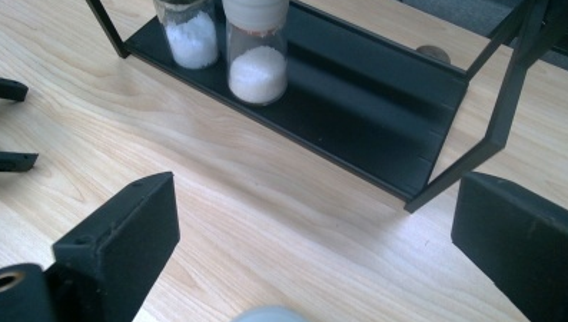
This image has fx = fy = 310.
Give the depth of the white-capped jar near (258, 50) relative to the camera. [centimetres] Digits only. 31.3
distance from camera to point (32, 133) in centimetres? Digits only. 37.0
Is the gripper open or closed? It is open.
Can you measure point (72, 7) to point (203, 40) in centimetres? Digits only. 26.5
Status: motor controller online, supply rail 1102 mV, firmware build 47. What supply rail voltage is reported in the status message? The reported supply rail voltage is 1102 mV.
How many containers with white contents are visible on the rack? Two containers.
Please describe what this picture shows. The picture shows a light wooden surface with a black rack holding clear containers of white granular material, viewed between the dark jaws of a gripper.
